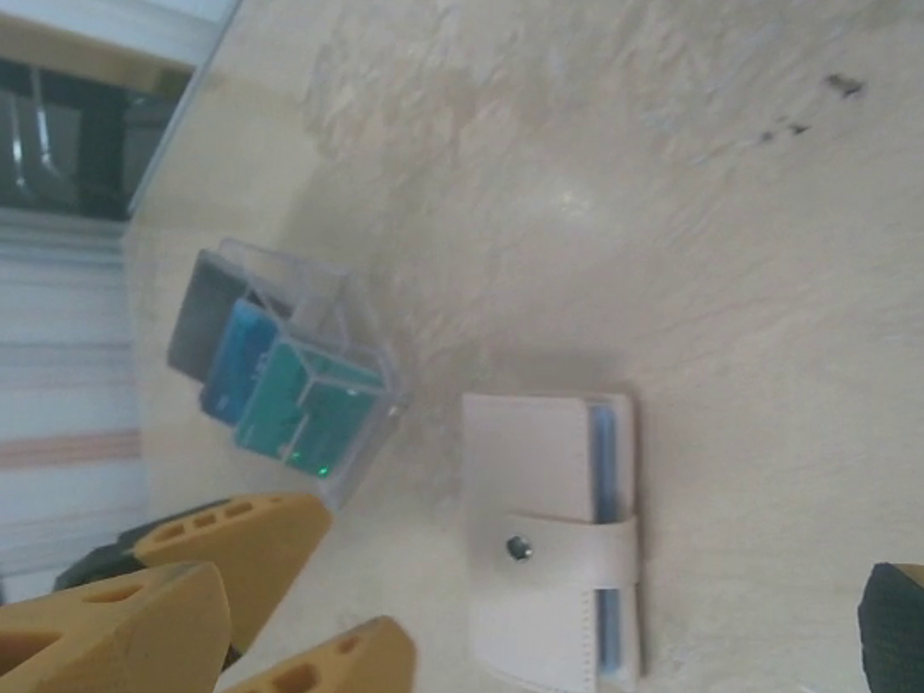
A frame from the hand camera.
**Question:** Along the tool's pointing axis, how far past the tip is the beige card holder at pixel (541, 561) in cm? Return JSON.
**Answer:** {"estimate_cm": 11.1}

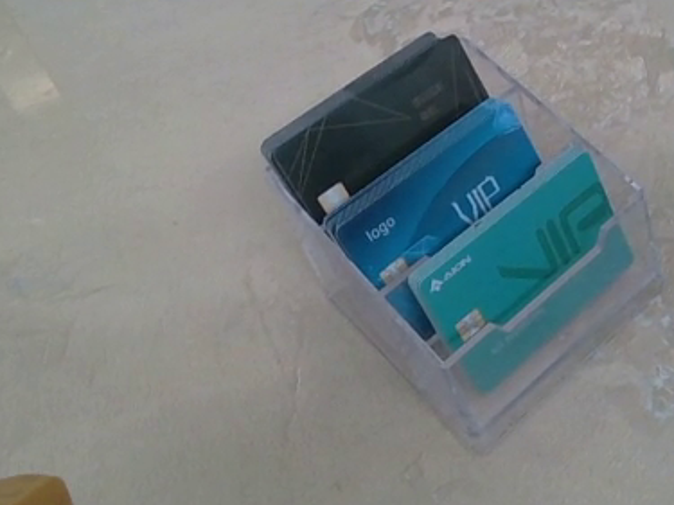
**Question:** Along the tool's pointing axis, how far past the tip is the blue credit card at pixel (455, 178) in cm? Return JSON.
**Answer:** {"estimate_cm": 17.8}

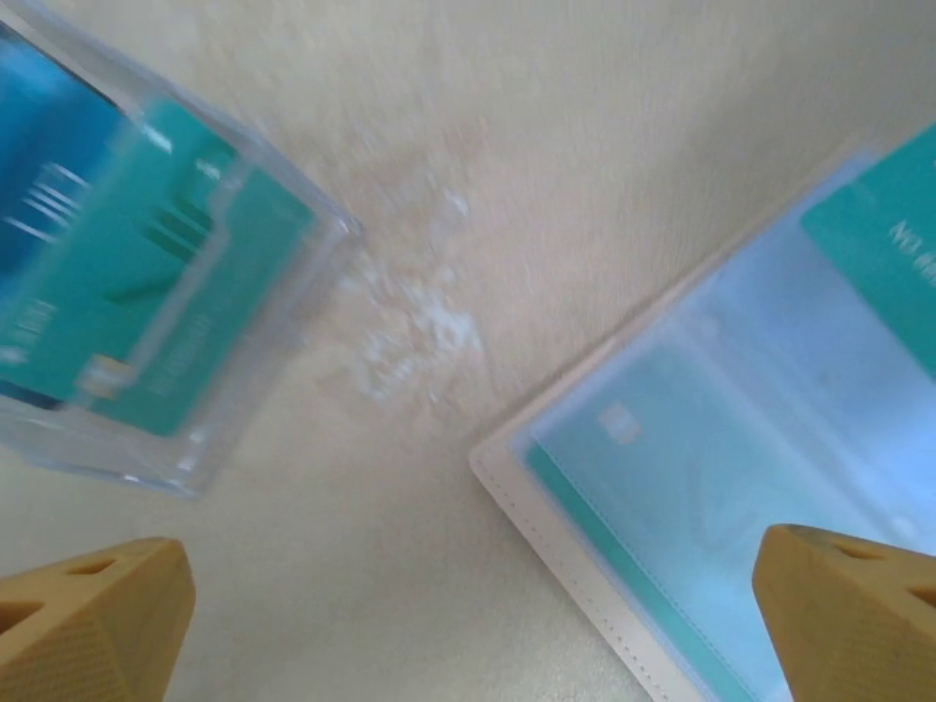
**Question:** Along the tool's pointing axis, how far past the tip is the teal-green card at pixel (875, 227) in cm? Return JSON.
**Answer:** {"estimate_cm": 4.2}

